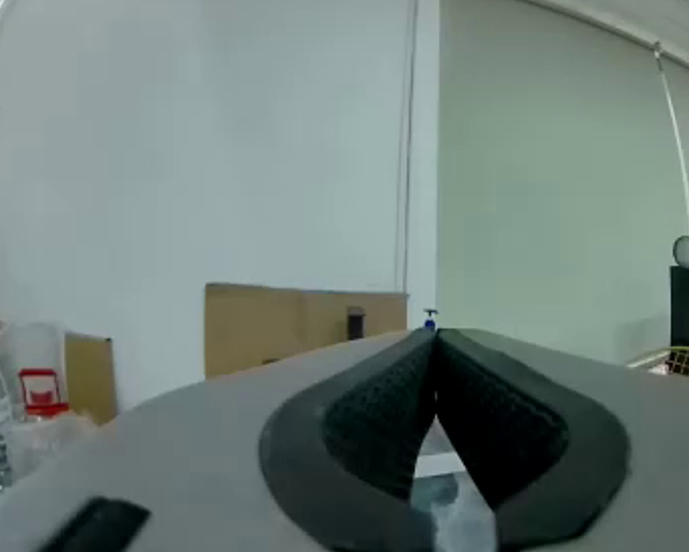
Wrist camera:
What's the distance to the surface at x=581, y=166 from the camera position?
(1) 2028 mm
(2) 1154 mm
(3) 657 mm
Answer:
(2)
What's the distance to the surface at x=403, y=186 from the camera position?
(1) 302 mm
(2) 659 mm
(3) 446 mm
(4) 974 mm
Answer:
(4)
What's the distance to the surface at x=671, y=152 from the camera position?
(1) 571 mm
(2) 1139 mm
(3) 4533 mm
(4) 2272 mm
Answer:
(2)
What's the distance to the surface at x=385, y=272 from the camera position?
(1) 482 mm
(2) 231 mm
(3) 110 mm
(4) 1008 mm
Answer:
(4)
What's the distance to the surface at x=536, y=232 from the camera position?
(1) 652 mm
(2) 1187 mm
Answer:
(2)
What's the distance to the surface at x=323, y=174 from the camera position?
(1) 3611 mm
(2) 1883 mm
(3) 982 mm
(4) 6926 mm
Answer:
(3)
